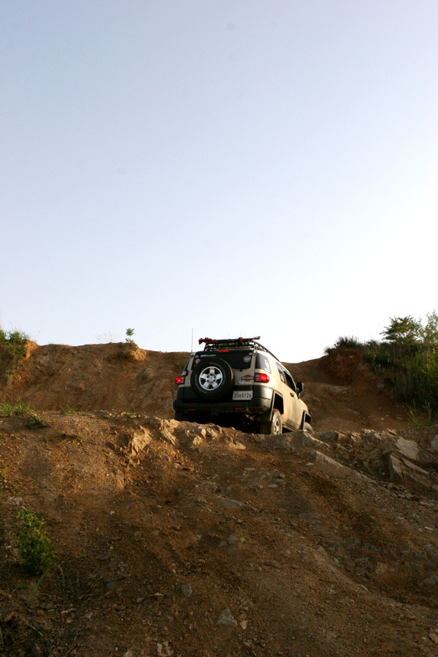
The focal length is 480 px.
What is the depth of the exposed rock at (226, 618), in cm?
347.3
